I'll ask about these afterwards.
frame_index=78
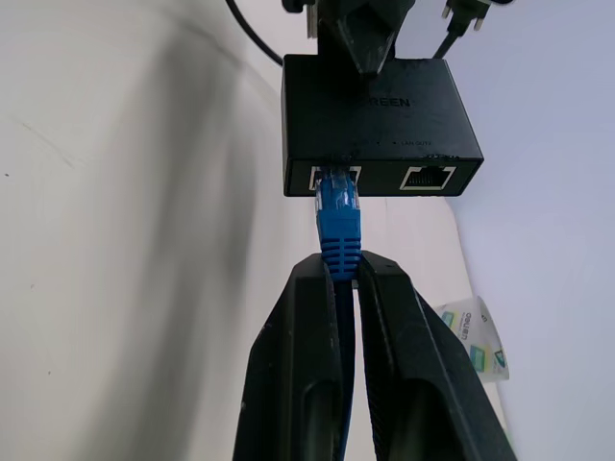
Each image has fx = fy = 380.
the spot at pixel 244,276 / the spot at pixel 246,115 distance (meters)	0.12
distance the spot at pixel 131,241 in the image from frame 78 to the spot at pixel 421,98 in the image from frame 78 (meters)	0.12
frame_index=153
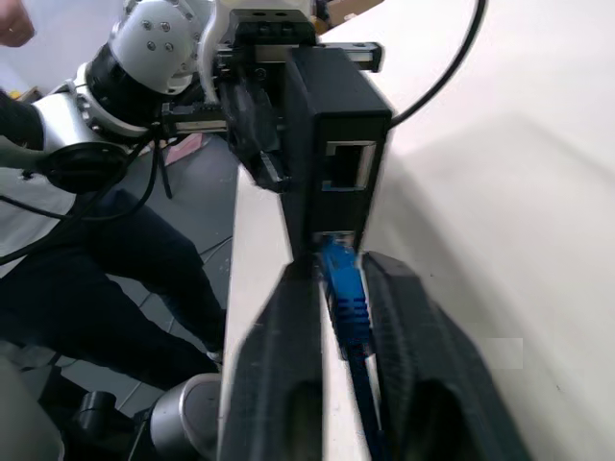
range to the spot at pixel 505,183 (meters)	0.23
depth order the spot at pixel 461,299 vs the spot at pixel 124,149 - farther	spot at pixel 124,149
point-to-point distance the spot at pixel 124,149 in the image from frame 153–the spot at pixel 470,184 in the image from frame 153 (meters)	0.25
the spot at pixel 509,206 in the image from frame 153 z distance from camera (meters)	0.22
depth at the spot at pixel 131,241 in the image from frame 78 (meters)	0.15
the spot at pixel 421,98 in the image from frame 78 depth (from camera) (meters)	0.13
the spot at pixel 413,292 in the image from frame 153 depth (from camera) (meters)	0.07
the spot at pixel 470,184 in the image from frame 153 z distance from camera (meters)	0.24
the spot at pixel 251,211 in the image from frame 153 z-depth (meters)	0.32
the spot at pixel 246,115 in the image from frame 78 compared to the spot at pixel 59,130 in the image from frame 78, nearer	spot at pixel 59,130 in the image from frame 78
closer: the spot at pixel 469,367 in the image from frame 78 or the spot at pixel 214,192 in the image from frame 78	spot at pixel 469,367 in the image from frame 78
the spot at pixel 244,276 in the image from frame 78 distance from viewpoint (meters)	0.20
